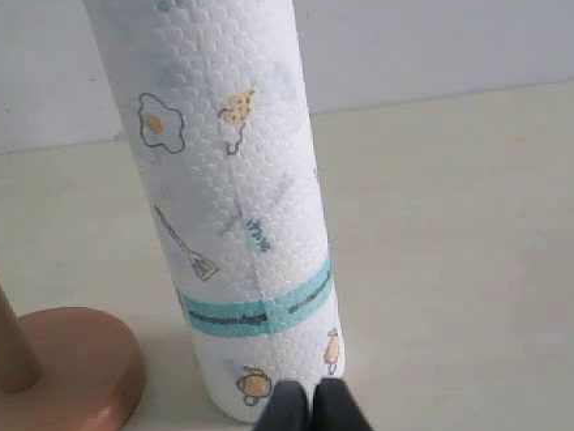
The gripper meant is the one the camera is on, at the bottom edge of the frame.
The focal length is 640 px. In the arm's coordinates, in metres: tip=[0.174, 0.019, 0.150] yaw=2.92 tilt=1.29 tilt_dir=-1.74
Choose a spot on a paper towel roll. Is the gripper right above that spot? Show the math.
Paper towel roll: at (200, 48)
Spot straight below the gripper: below the picture
Offset right in the picture ≈ -0.037 m
Offset up in the picture ≈ 0.157 m
Picture right, in the arm's axes = (cos(yaw), sin(yaw)) = (cos(2.92), sin(2.92)) = (-0.976, 0.220)
Picture up, in the arm's axes = (-sin(yaw), cos(yaw)) = (-0.220, -0.976)
Move = offset right × picture right + offset up × picture up = -0.037 × (-0.976, 0.220) + 0.157 × (-0.220, -0.976) = (0.002, -0.161) m
Goal = tip + move = (0.174, 0.019) + (0.002, -0.161) = (0.176, -0.142) m
Length of the move = √(0.002² + (-0.161)²) = 0.161 m
Lined up (within 0.02 m)? 0.161 ≥ 0.02, so no
